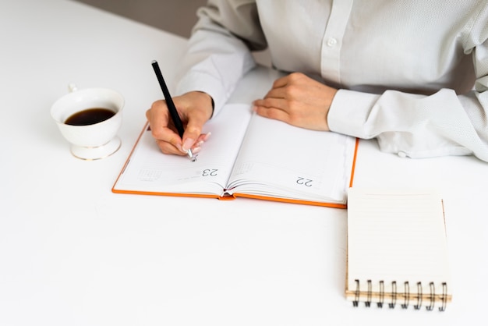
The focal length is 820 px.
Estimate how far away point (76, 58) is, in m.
1.285
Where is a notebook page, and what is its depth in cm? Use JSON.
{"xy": [181, 167], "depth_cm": 105.5}
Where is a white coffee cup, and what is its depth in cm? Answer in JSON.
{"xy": [93, 132], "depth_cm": 105.9}
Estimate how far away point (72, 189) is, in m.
1.047
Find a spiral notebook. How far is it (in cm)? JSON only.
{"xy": [397, 249], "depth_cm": 91.0}
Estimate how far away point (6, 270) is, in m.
0.954
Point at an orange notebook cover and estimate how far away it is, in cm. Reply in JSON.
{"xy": [248, 163], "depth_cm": 102.7}
